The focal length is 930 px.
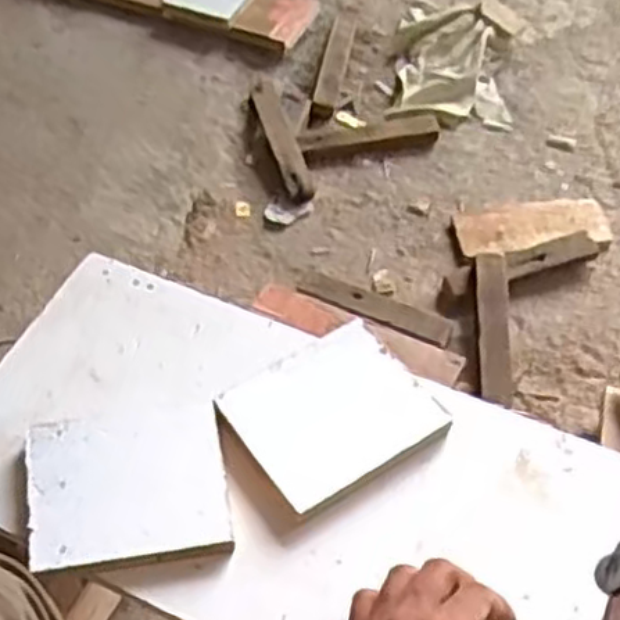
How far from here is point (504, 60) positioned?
1.247 metres

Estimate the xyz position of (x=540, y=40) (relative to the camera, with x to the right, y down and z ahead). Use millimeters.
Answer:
(308, -360, 1282)

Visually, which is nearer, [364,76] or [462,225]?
[462,225]

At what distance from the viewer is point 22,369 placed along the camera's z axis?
63.1 centimetres

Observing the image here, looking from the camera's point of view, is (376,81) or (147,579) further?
(376,81)

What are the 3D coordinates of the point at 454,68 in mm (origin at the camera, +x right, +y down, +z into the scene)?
(183, -307, 1210)

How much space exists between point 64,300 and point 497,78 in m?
0.753

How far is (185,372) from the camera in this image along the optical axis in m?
0.629

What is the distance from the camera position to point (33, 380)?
0.626m

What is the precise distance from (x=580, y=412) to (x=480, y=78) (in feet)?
1.623

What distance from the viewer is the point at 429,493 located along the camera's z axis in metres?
0.582

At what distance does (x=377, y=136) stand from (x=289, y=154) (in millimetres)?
114

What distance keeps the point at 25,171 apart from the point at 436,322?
51.9 centimetres

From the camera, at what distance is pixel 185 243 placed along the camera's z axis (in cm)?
104.7

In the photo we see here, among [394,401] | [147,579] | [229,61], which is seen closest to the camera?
[147,579]

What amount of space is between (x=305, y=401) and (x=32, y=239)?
531mm

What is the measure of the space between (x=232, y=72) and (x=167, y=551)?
78.1 cm

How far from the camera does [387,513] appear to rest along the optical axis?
571 mm

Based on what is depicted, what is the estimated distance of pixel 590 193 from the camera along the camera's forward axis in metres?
1.112

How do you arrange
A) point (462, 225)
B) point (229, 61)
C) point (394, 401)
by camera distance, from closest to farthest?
point (394, 401), point (462, 225), point (229, 61)

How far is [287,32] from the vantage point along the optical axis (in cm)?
121.0

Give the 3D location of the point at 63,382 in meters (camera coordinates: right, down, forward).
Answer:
(-0.169, 0.049, 0.626)
